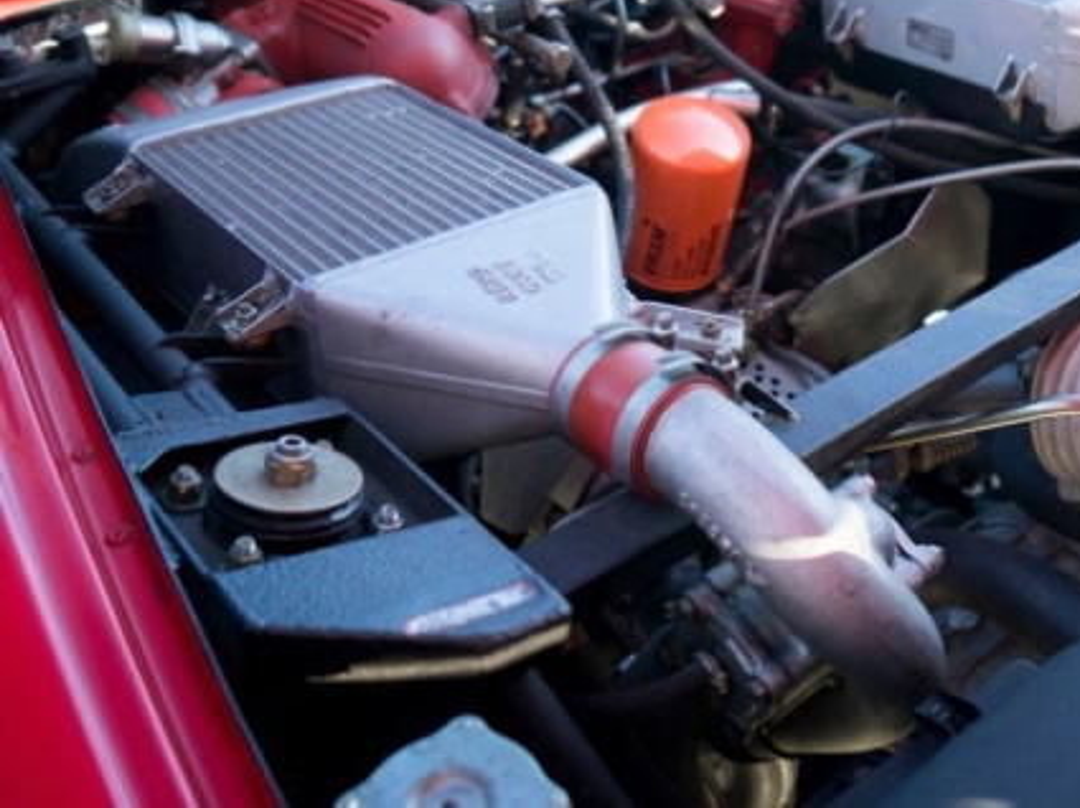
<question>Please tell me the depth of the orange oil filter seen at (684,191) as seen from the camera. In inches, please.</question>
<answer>66 in</answer>
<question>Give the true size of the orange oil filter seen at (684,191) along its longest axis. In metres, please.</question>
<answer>0.14 m</answer>
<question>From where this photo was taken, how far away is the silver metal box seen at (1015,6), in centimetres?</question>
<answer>179 cm</answer>
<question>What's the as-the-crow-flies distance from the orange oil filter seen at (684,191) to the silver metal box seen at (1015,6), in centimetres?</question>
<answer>30 cm</answer>
